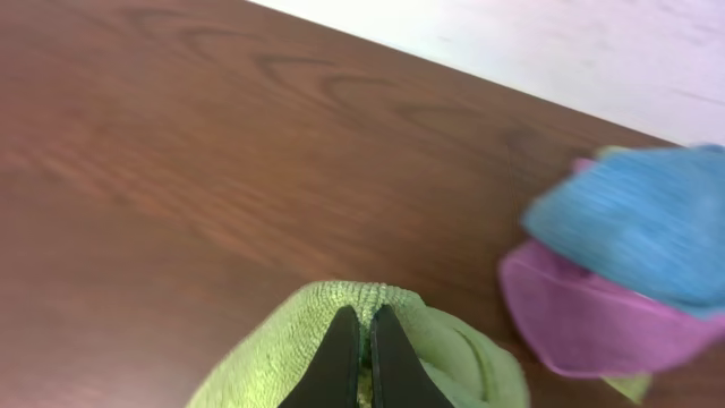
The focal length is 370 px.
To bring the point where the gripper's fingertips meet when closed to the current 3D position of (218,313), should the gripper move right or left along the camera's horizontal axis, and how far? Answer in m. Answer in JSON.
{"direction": "left", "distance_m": 0.129}

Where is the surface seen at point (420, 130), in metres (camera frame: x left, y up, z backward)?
(-0.076, 0.088, -0.454)

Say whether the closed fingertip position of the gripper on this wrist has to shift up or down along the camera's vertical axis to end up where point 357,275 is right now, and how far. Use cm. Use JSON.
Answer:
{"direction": "down", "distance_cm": 3.8}

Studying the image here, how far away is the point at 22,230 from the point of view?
0.355 m

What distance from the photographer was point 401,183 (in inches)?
16.38

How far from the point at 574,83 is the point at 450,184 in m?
0.244

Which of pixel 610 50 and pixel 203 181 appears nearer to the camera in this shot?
pixel 203 181

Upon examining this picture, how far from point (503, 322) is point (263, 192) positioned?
0.277m

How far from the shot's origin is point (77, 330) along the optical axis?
0.319 metres

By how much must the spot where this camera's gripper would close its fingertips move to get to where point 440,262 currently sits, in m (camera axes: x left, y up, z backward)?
(-0.083, -0.027, -0.281)

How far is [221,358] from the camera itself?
1.044ft

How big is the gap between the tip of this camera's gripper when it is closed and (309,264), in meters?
0.274

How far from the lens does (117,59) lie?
46.5 cm

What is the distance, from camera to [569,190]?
1.145 ft

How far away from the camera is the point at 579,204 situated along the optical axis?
34.7 centimetres

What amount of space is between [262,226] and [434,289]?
185 millimetres

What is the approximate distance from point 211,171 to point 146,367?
0.198m

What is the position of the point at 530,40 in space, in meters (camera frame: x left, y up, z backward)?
(-0.221, 0.209, -0.470)

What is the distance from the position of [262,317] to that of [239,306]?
0.94 inches

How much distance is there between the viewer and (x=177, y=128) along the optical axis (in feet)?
1.392

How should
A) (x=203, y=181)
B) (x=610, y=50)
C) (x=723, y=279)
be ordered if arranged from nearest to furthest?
(x=723, y=279) < (x=203, y=181) < (x=610, y=50)

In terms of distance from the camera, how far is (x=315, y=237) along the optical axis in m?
0.377

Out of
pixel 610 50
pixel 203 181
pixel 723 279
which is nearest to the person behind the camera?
pixel 723 279

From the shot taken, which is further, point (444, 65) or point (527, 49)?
point (444, 65)

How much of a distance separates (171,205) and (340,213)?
0.175 meters

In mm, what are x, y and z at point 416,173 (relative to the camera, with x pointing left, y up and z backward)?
(-66, 33, -424)
